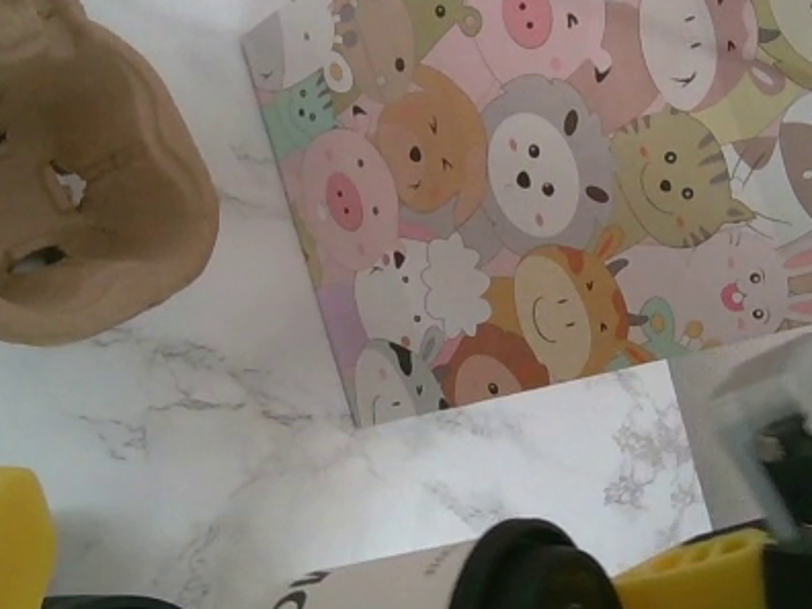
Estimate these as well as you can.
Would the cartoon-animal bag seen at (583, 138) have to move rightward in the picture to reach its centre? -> no
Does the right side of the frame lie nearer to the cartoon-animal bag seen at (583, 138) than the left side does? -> yes
